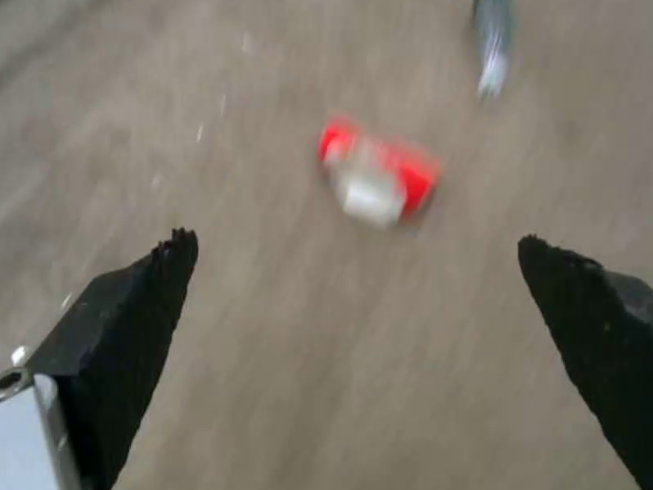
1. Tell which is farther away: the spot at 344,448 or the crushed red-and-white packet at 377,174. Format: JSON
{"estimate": "crushed red-and-white packet at 377,174"}
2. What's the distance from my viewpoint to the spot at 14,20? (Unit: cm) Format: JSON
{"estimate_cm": 74.8}
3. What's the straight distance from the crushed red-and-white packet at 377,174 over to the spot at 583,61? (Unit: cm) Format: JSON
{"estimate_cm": 42.4}
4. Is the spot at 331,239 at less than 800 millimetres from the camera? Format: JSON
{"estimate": true}
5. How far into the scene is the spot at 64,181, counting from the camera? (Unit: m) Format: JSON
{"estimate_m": 0.565}
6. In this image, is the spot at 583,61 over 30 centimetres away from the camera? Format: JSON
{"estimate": true}
